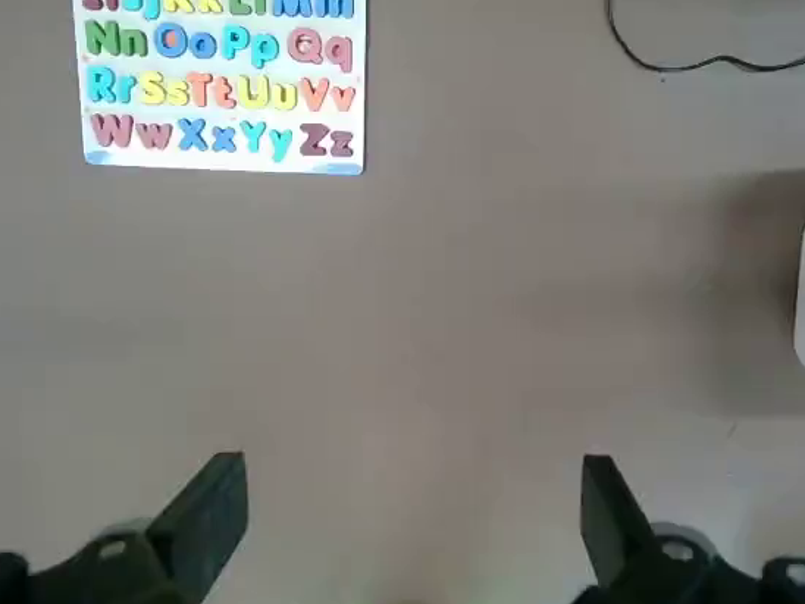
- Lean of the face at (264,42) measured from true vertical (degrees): 89
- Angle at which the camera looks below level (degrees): 74
